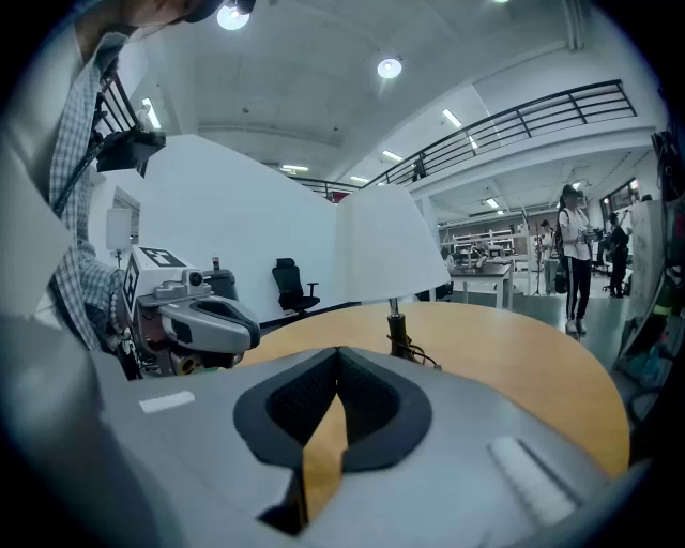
Ignore everything else; how wide is the shade seen at 389,246? Roughly is fine.
133 mm
